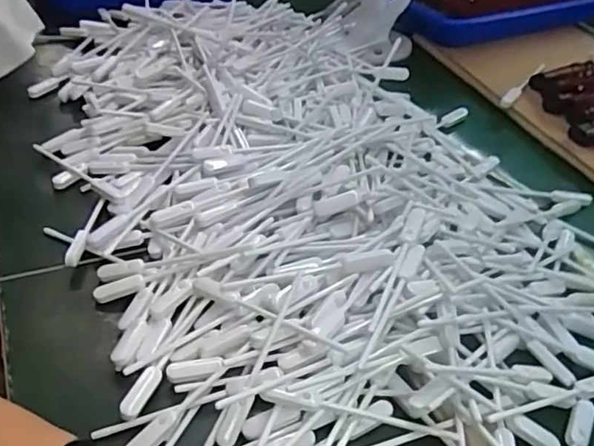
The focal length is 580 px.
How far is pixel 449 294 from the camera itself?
467 millimetres

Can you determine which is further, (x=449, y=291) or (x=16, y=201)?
(x=16, y=201)

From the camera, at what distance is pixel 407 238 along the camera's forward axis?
0.510 meters

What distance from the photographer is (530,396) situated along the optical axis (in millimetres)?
446

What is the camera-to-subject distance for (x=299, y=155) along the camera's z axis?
0.593m

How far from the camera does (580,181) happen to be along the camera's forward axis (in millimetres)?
709

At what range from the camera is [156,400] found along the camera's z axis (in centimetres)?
41.8

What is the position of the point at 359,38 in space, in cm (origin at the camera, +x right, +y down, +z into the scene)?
(8.9, -27.1, 90.3)

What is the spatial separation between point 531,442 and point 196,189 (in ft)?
1.200

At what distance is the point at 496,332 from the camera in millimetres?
476

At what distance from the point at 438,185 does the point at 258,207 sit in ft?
0.675

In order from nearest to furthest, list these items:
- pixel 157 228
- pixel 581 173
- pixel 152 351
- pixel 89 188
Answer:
pixel 152 351
pixel 157 228
pixel 89 188
pixel 581 173

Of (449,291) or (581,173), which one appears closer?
(449,291)

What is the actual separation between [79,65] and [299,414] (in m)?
0.580

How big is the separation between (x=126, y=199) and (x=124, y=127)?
11.8 cm

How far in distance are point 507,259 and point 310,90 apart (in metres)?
0.315

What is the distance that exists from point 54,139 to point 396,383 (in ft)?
1.504

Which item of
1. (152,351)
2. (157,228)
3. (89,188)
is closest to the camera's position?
(152,351)

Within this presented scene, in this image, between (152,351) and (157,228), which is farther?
(157,228)

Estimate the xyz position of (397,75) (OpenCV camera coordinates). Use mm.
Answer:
(123, -183, 766)

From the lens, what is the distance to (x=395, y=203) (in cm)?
54.6

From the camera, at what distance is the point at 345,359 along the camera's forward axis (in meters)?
0.437

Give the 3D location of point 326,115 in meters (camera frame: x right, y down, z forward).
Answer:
(0.031, -0.122, 0.687)
